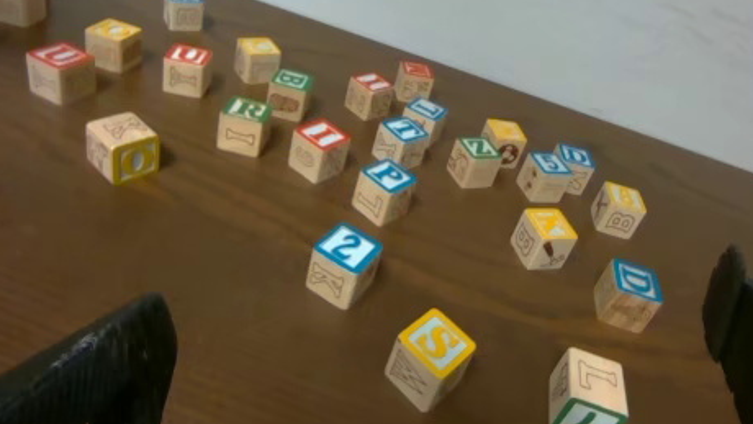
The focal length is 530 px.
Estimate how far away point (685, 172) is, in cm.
56.6
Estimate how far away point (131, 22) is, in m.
0.499
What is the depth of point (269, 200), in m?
0.353
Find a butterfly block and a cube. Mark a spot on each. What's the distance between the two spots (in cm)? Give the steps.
Butterfly block: pixel (629, 298), depth ≈ 33.2 cm
Cube: pixel (120, 138), depth ≈ 31.7 cm
Gap across the image ≈ 32.7 cm
Depth gap = 33.2 - 31.7 = 1.5 cm
Distance = √(gap across the image² + depth gap²) = √(32.7² + 1.5²) = 32.7 cm
